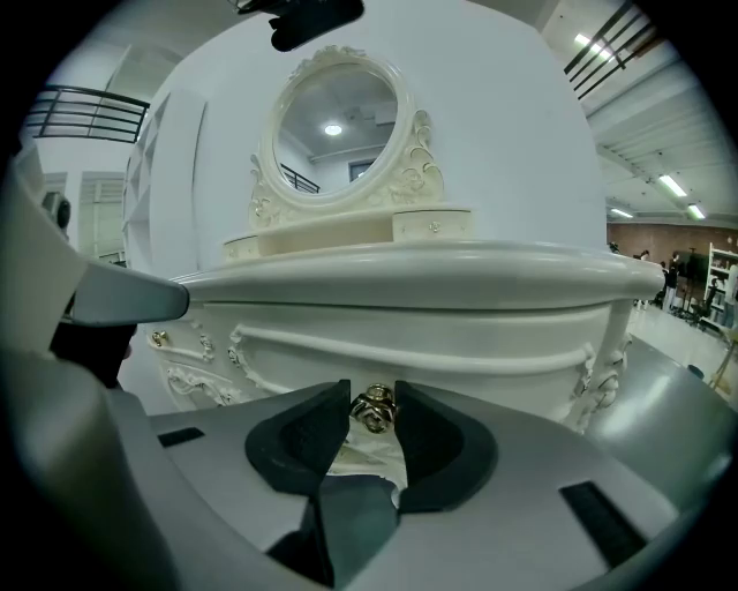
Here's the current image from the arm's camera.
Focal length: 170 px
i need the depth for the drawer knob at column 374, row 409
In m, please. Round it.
approximately 0.09 metres
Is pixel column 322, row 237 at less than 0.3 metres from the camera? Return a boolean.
false
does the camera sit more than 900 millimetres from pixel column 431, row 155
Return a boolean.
false
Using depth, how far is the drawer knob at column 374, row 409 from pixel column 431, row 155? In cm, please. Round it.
approximately 57 centimetres
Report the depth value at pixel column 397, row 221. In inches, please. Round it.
approximately 14 inches
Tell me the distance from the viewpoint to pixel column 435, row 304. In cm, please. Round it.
approximately 8 centimetres
